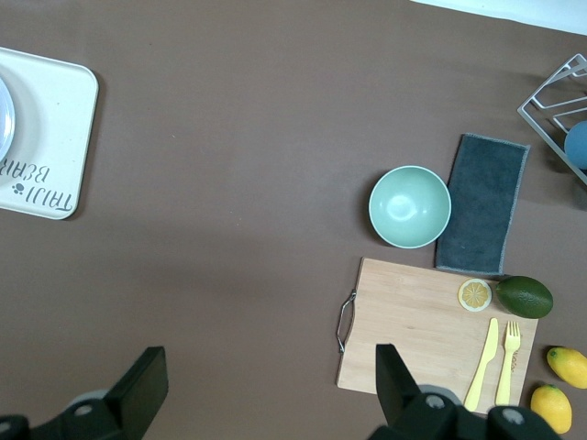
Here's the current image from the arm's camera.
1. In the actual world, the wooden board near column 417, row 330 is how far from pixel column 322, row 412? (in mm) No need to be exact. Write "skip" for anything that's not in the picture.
Roughly 228 mm in a straight line.
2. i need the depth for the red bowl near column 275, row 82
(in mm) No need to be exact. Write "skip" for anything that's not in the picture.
skip
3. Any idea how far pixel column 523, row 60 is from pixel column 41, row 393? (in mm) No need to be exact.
Somewhere around 1034 mm.
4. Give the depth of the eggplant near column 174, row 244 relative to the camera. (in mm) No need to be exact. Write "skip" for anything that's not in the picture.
skip
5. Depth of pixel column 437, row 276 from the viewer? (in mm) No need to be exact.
The camera is 618 mm from pixel column 437, row 276.
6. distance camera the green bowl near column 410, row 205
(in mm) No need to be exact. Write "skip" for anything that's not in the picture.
607 mm from the camera.
